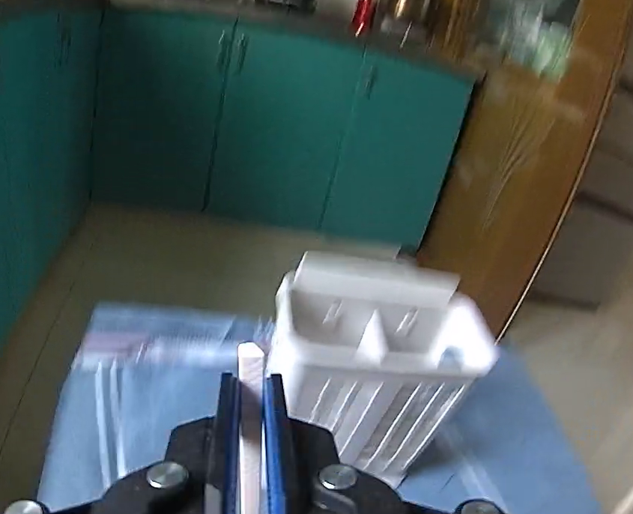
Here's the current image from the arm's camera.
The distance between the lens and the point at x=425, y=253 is 182.9 centimeters.
